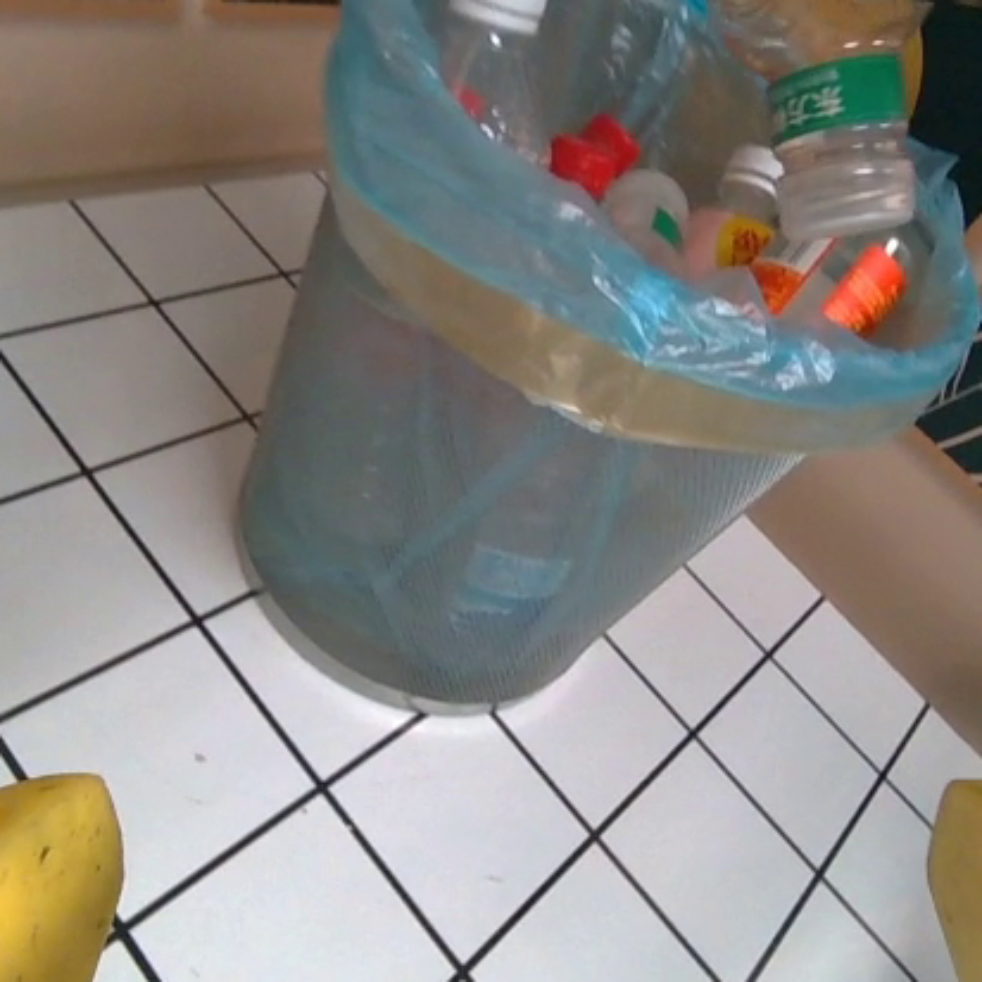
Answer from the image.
**Question:** Measure how far the bin located at [519, 422] is from the gripper's fingertips.
**Answer:** about 23.5 centimeters

**Question:** So how far away from us is the bottle located at [809, 22] in this picture?
**Answer:** about 27.7 centimeters

**Question:** Report the bottle located at [809, 22]'s offset above or below the gripper's aim line in the end effector's frame.
**Answer:** up 7.1 centimeters

**Question:** What side-to-side motion aligns the claw with the bottle located at [809, 22]?
**Answer:** right 8.6 centimeters

